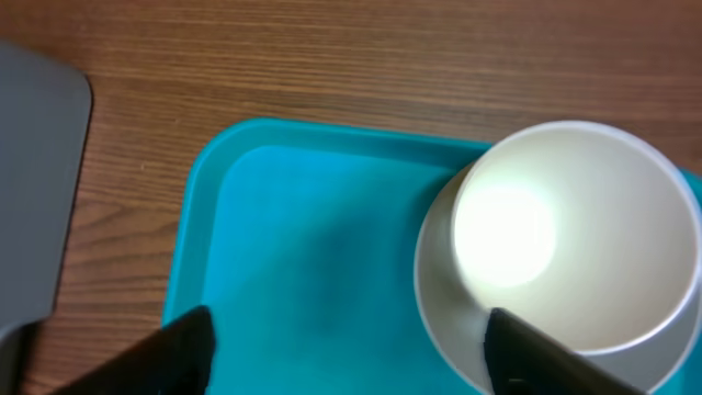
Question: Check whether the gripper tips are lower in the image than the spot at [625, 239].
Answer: Yes

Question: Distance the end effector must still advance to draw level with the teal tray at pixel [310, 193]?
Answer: 13.0 centimeters

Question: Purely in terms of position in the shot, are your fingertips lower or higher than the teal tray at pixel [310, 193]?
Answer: Lower

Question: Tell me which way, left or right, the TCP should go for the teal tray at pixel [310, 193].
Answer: Left

